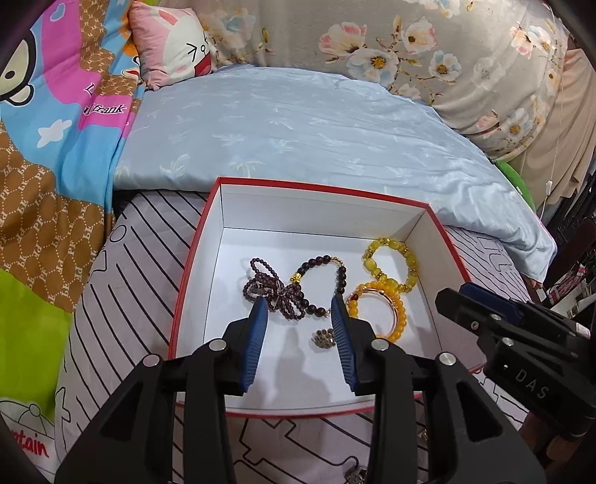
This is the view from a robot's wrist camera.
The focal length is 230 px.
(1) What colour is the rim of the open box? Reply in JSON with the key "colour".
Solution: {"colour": "red"}
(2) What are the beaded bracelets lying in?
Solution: A shallow open box
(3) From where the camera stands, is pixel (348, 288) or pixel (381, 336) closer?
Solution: pixel (381, 336)
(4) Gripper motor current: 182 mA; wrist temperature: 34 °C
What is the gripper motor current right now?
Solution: 182 mA
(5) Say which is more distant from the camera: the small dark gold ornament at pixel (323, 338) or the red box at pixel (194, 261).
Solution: the small dark gold ornament
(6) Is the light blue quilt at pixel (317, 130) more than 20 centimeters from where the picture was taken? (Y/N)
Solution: Y
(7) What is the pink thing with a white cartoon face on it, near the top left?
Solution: A small pillow or cushion
